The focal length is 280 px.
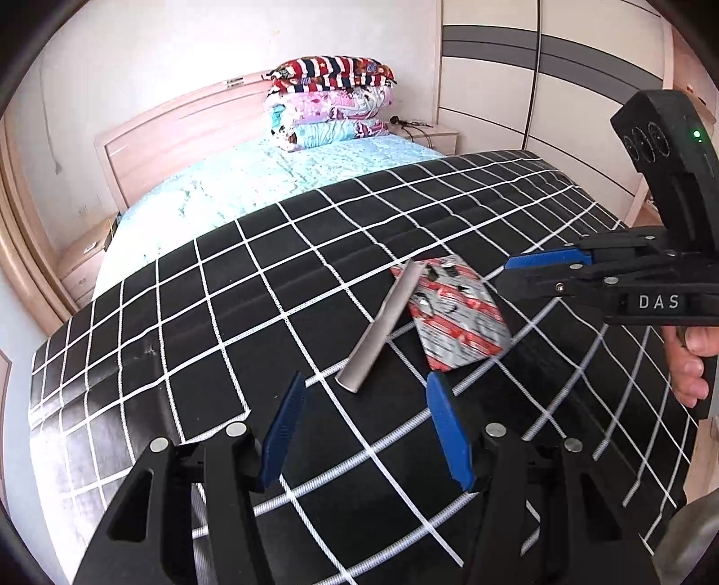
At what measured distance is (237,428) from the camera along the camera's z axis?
72 millimetres

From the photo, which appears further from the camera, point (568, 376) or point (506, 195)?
point (506, 195)

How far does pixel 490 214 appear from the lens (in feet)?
0.86

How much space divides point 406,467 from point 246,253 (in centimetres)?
20.5

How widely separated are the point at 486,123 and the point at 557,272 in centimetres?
206.8

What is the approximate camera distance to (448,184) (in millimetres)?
301

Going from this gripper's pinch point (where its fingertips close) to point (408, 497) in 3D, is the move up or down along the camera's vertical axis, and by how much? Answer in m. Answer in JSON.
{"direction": "down", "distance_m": 0.059}

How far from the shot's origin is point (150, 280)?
20.3cm

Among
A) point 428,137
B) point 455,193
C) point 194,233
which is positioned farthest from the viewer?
point 428,137

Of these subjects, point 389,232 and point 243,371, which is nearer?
point 243,371

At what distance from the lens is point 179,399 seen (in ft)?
0.45

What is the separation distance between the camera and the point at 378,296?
19.1 cm

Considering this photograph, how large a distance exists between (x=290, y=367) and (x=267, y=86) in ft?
5.71

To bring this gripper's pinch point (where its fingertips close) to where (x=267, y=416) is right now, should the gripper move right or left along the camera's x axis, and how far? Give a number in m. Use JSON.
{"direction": "left", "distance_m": 0.032}

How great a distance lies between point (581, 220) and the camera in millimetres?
277

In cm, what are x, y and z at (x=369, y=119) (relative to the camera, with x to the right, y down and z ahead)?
(1.5, -101.7, 124.5)

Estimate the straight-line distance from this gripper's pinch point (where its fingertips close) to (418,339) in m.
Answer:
0.05

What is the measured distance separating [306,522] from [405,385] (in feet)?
0.31

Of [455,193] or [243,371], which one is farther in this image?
[455,193]

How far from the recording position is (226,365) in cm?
15.6

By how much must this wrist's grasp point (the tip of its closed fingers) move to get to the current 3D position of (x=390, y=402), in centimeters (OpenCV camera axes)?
(1.3, 1.7, 1.4)

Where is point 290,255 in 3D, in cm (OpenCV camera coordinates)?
(-6.3, -4.3, 21.8)

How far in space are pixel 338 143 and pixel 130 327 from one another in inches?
53.07

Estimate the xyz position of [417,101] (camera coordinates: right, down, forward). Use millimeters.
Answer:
(394, -1601, 1678)

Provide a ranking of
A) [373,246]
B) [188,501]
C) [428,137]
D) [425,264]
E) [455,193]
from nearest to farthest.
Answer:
[188,501], [425,264], [373,246], [455,193], [428,137]

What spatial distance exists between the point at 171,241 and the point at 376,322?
0.89 meters

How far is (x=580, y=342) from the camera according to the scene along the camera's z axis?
0.16m
